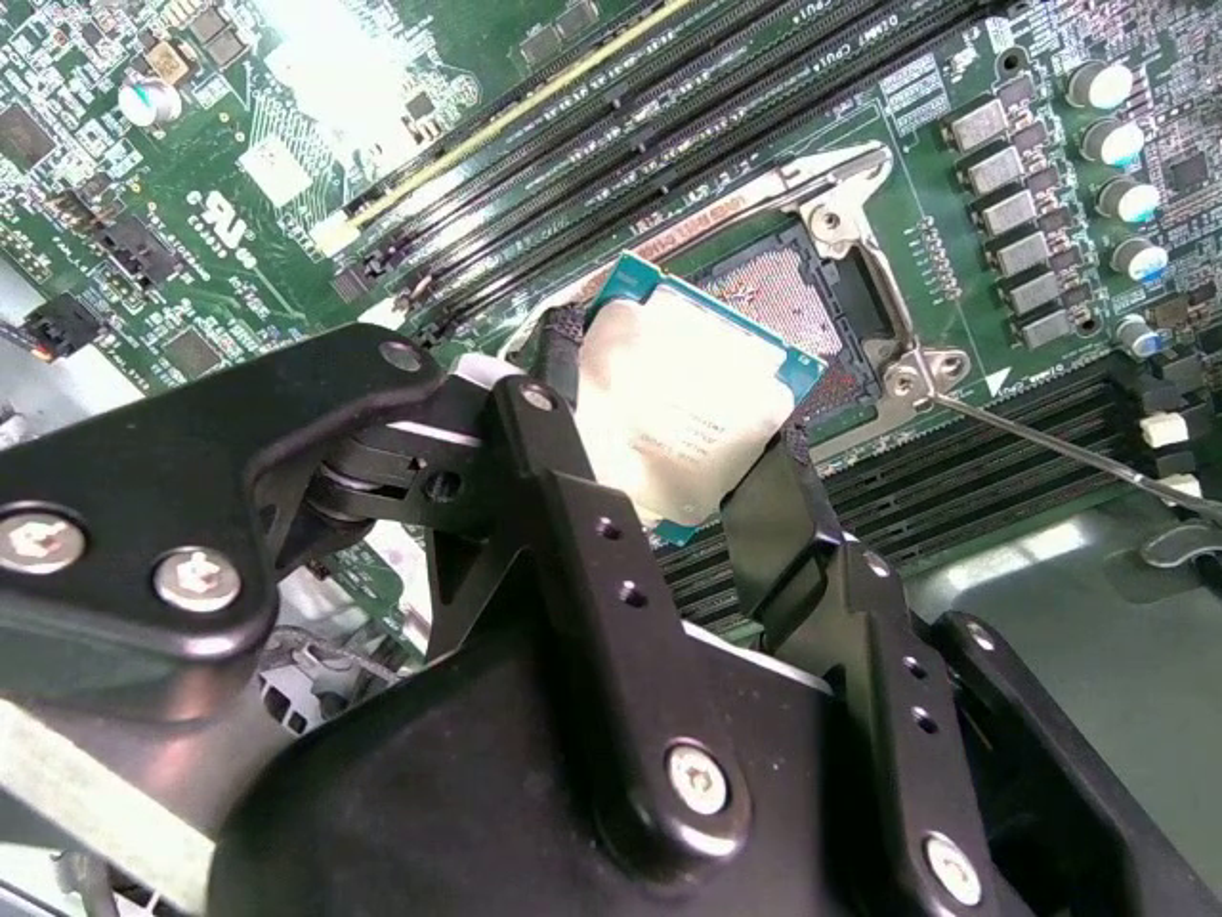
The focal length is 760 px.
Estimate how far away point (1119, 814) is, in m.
0.086
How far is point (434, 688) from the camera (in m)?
0.067
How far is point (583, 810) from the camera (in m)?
0.062
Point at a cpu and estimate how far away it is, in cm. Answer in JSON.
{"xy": [678, 413], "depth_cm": 14.6}
